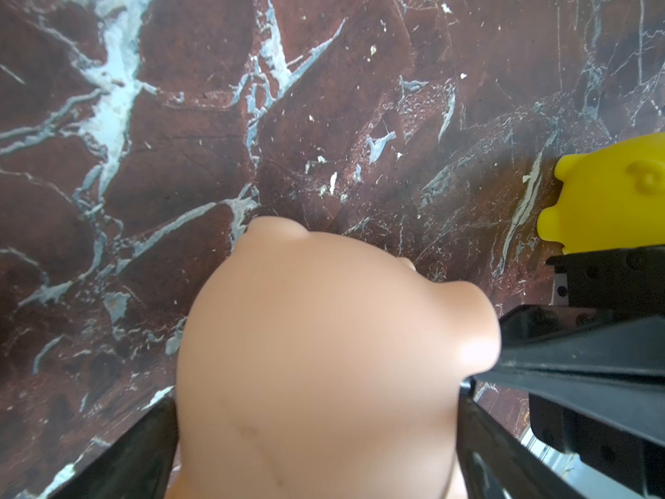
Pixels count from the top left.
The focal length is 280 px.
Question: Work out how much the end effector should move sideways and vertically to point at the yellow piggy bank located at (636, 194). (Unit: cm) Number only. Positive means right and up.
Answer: (+21.4, +3.5)

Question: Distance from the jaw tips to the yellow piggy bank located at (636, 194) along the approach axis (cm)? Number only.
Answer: 11.7

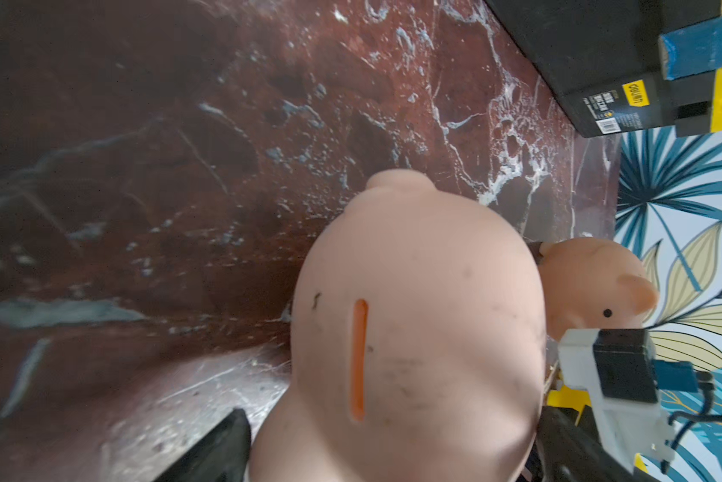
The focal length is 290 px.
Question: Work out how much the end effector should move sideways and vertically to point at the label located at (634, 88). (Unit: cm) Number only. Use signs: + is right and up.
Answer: (+25.2, +9.9)

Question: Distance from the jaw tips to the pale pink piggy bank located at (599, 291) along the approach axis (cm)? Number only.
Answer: 15.8

